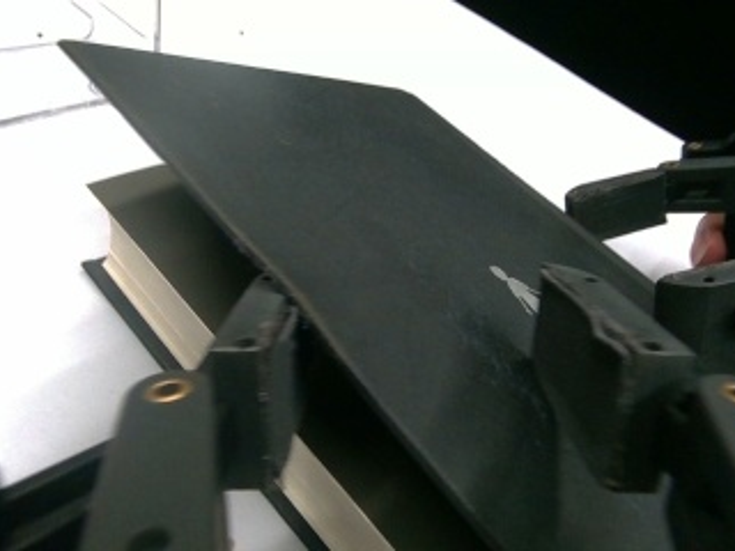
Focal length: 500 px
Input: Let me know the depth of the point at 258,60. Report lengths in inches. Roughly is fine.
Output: around 11 inches
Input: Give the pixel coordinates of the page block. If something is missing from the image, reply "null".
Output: 157,299
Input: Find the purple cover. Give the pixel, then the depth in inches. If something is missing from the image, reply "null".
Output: null
